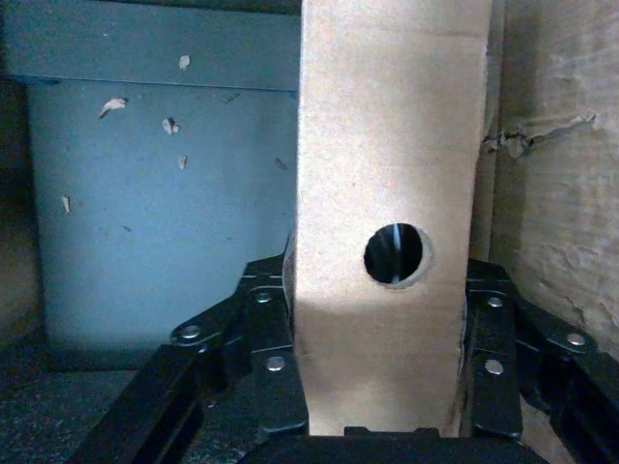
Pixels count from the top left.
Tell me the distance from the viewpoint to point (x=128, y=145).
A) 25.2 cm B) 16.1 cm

A) 25.2 cm

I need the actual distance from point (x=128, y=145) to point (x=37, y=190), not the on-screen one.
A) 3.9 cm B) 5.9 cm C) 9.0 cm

B) 5.9 cm

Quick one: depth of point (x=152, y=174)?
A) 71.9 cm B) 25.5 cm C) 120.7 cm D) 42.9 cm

B) 25.5 cm

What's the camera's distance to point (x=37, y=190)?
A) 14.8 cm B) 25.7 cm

B) 25.7 cm

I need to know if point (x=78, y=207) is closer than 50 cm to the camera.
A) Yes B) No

A) Yes

